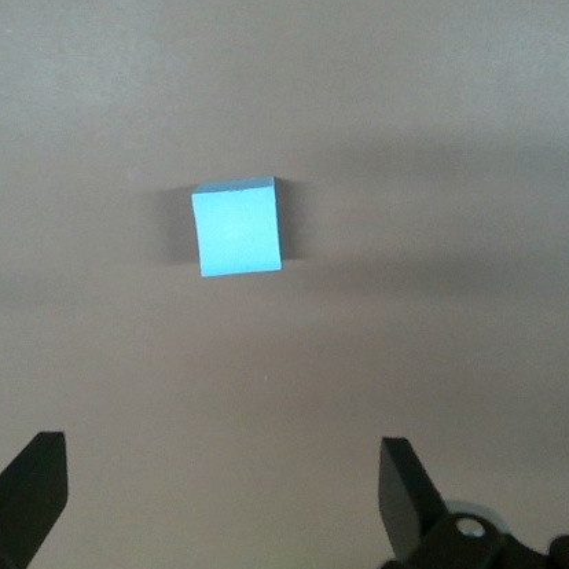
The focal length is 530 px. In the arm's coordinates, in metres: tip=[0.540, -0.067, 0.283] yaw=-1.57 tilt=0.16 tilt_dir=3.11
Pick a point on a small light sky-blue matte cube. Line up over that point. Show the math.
Small light sky-blue matte cube: at (235, 212)
Spot straight below the gripper: (246, 256)
Error right in the image ≈ -0.005 m
Error up in the image ≈ 0.047 m
Image right, in the arm's axes = (cos(yaw), sin(yaw)) = (cos(-1.57), sin(-1.57)) = (0.001, -1.000)
Image up, in the arm's axes = (-sin(yaw), cos(yaw)) = (1.000, 0.001)
Move = error right × image right + error up × image up = -0.005 × (0.001, -1.000) + 0.047 × (1.000, 0.001) = (0.047, 0.005) m
New position = tip + move = (0.540, -0.067) + (0.047, 0.005) = (0.587, -0.062) m
Length of the move = √(0.047² + 0.005²) = 0.047 m
Lined up before the move (within 0.02 m)? 0.047 ≥ 0.02, so no
